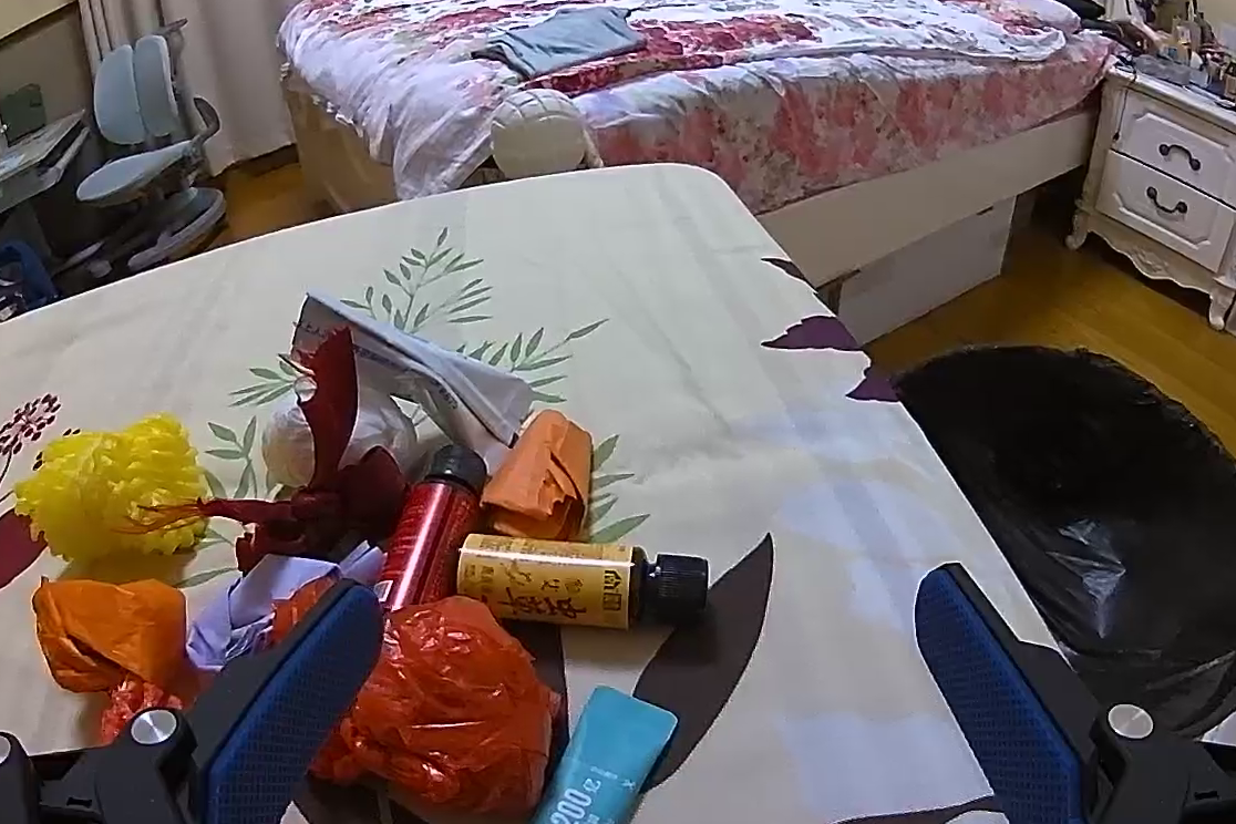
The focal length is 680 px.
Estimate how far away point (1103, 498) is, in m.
0.387
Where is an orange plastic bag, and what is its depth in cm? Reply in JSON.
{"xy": [444, 704], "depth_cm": 13.0}
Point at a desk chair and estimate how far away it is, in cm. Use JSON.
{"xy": [145, 167], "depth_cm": 171.0}
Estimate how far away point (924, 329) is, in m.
1.361
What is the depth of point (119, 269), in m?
1.813
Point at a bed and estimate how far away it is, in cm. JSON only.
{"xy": [693, 81], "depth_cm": 73.6}
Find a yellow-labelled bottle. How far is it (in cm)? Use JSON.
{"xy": [576, 582], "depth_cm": 17.6}
